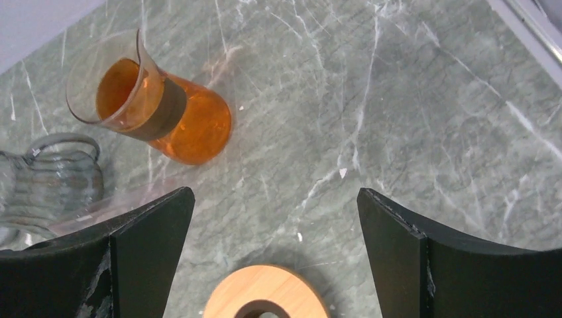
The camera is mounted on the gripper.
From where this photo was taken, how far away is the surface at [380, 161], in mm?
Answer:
272 millimetres
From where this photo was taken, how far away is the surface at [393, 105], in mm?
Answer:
279 millimetres
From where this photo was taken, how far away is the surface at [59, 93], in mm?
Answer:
415 millimetres
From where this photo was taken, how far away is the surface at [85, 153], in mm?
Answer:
347 millimetres
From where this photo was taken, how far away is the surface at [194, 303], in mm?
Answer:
295 millimetres
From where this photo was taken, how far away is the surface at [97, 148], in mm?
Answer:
334 millimetres
